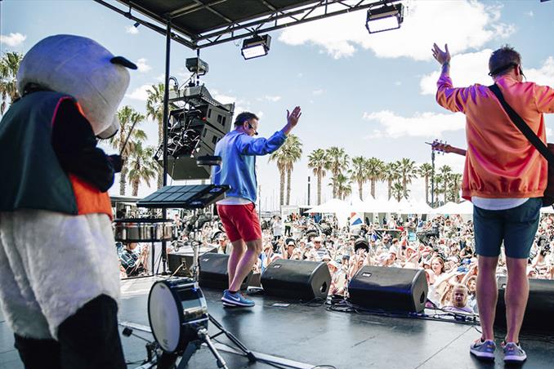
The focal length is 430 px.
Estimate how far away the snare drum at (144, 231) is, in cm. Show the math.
Edges: (113, 230), (174, 230)
Physical size ~ 34.7 cm
Size in the image = 174 - 113 = 61 px
Depth = focal length * physical size / size in the image = 430 * 34.7 / 61 = 244.6 cm
